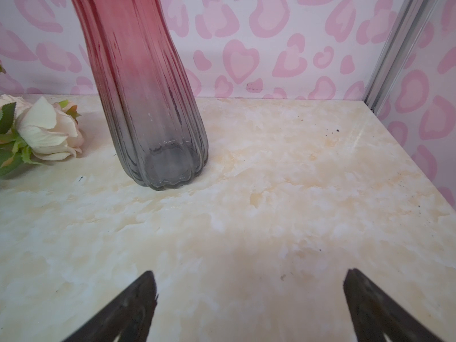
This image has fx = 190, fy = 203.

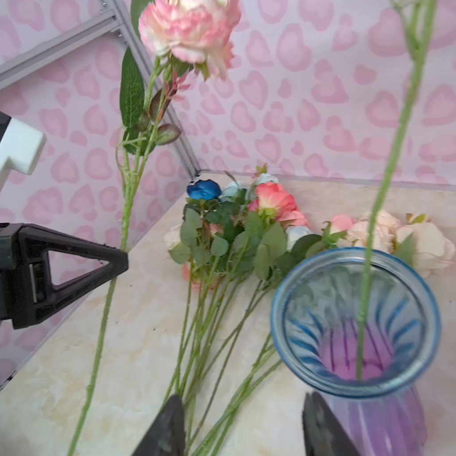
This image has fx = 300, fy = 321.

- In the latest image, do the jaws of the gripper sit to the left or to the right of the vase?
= left
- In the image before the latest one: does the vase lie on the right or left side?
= left
